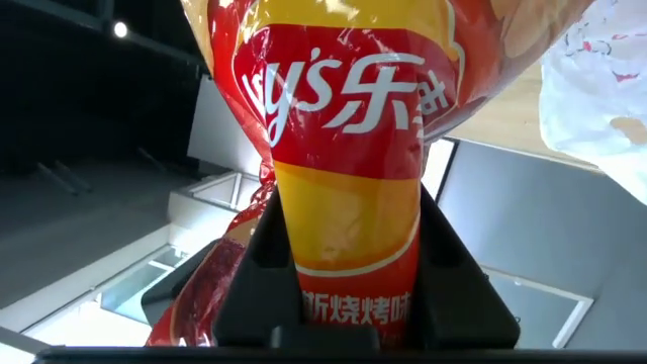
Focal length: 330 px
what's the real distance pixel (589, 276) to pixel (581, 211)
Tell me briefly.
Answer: Looks like 0.33 metres.
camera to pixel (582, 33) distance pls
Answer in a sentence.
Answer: The camera is 0.30 metres from pixel (582, 33).
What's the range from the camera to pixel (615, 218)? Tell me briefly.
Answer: Approximately 1.45 metres.
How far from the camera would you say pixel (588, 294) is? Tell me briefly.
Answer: Close to 1.49 metres.
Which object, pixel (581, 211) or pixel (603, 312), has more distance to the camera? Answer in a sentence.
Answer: My answer is pixel (581, 211).
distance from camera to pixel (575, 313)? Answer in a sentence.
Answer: It's 1.47 metres away.
